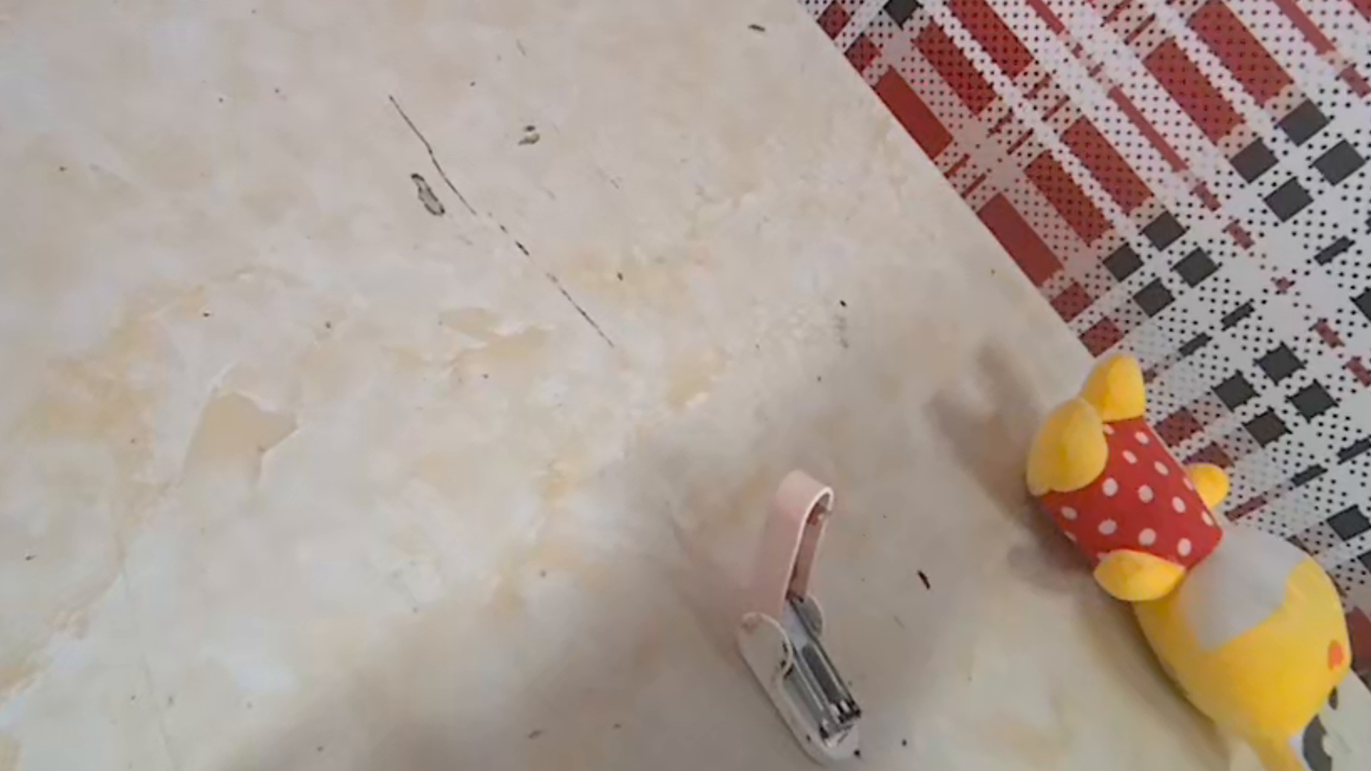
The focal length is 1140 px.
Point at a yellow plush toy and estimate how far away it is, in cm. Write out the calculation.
Location: (1239, 607)
Edge pixels: (1143, 631), (1256, 529)
Size in pixels = √((1256 - 1143)² + (631 - 529)²) = 152 px
Actual size ≈ 7.6 cm
Depth = focal length · actual size / size in pixels = 1140 · 7.6 / 152 = 57.0 cm
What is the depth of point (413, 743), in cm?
36.9
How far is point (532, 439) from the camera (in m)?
0.457
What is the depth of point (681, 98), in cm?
63.4
